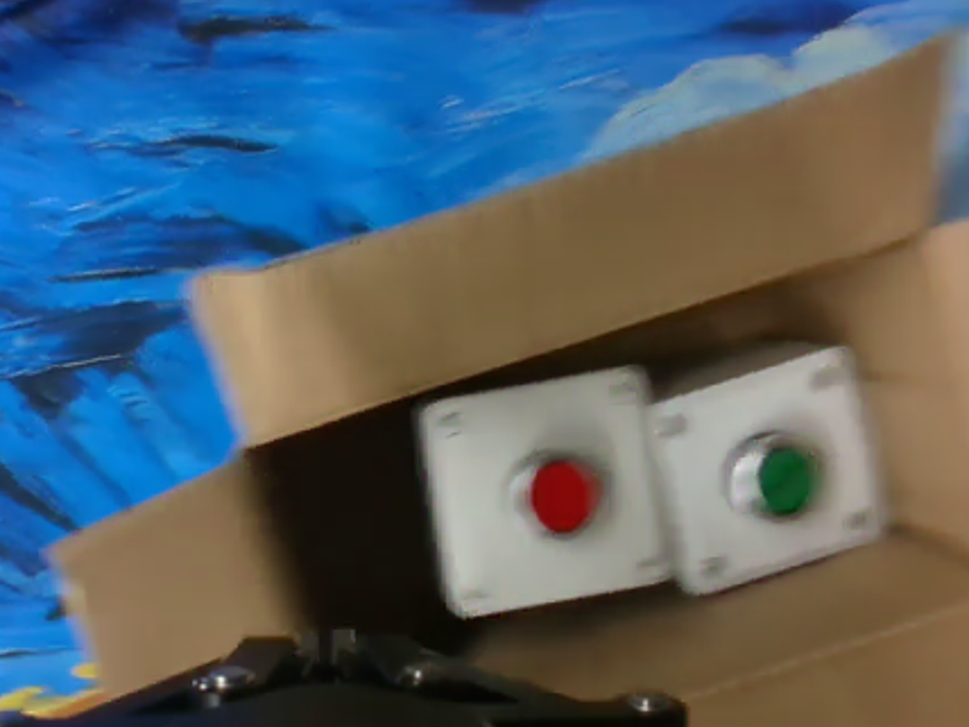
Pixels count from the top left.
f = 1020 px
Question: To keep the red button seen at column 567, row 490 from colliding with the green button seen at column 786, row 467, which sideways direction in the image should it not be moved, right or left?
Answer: Right.

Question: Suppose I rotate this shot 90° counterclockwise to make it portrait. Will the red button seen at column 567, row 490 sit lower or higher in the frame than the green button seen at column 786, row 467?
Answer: Lower.

